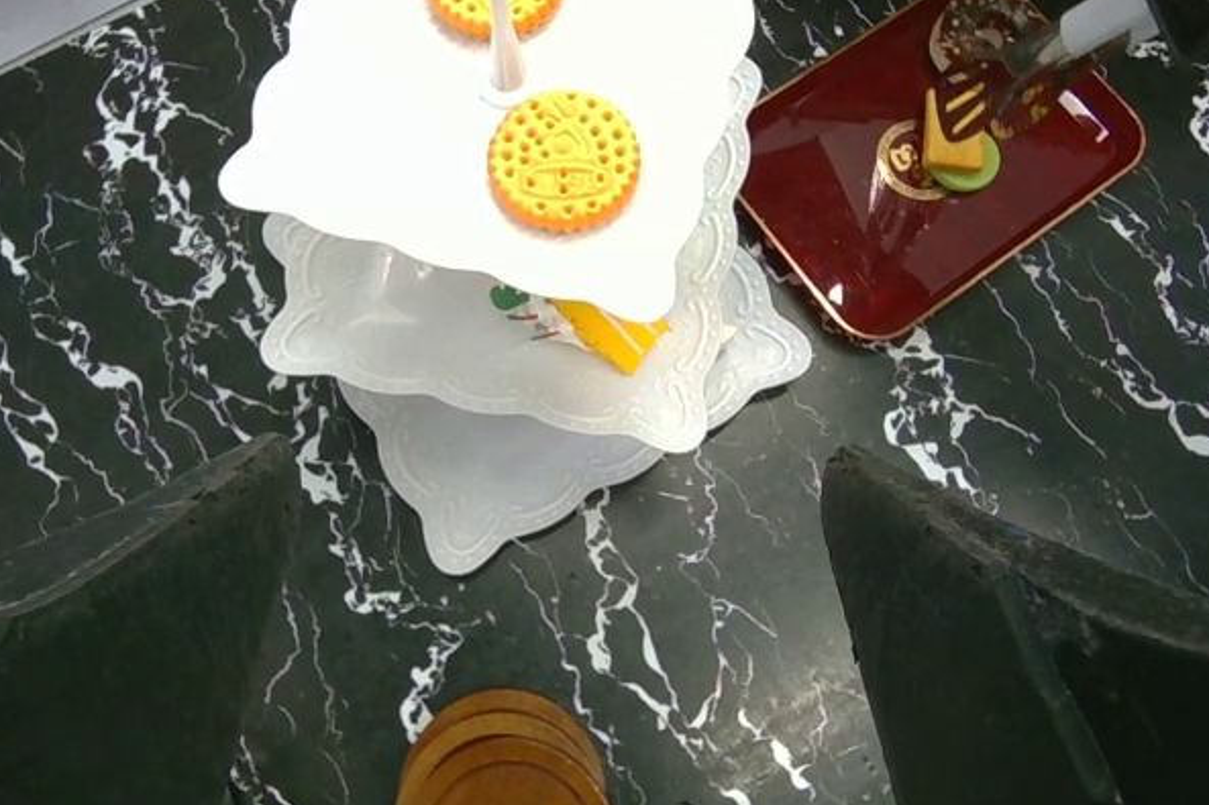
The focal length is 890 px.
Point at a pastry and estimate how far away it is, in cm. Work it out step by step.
Pixel: (565, 149)
Opposite edges: (488, 161), (639, 161)
Size in pixels = 639 - 488 = 151 px
Real size ~ 4.7 cm
Distance from the camera = focal length * real size / size in pixels = 890 * 4.7 / 151 = 27.7 cm
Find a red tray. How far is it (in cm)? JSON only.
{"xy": [883, 241], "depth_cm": 54.4}
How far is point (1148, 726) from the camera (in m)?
0.065
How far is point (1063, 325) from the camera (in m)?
0.534
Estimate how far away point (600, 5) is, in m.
0.298
